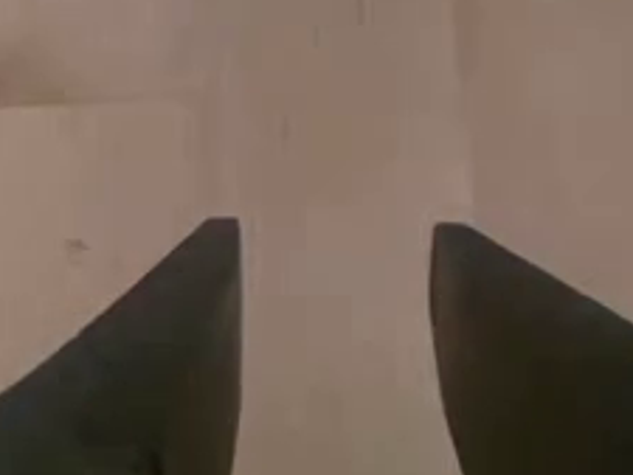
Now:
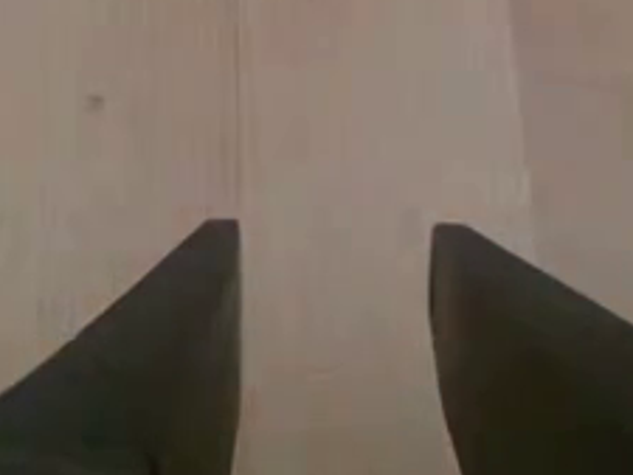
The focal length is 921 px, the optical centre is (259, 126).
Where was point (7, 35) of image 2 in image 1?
out of view
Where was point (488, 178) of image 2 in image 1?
hidden
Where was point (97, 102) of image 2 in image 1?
[76, 250]
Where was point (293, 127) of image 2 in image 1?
[262, 278]
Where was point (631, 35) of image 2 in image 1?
[584, 193]
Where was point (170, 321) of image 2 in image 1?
on the gripper
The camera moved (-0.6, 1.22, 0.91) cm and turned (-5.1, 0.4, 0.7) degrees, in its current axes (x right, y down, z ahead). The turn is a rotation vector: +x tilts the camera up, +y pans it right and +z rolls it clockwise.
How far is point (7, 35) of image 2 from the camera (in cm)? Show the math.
Match in image 1: out of view, so can't triangulate
Depth by eye ≈ 16.3 cm
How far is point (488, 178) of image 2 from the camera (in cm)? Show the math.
Match in image 1: hidden, so can't triangulate
Depth by eye ≈ 14.8 cm
